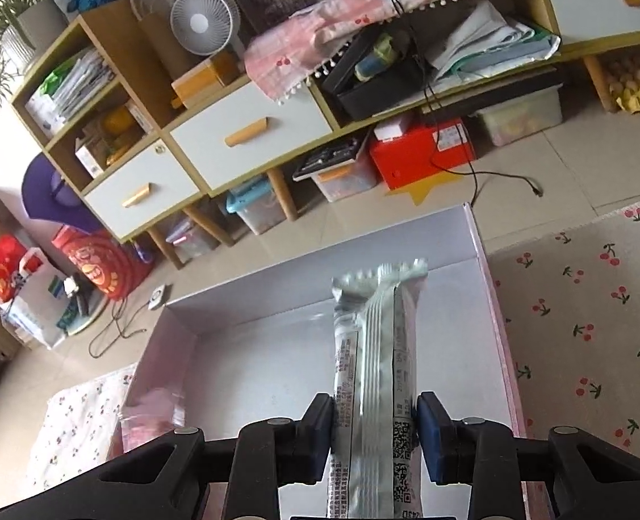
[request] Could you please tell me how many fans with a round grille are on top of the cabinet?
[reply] One
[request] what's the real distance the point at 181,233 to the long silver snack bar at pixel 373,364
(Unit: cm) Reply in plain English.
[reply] Taking depth into account, the point at 181,233 and the long silver snack bar at pixel 373,364 are 119 cm apart.
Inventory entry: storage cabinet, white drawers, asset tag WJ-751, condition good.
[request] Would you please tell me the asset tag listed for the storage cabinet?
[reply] WJ-751
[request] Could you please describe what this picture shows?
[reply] A black gripper holds a long silver packet over an open, pale box on the floor, with a cluttered wood-and-white cabinet in the background.
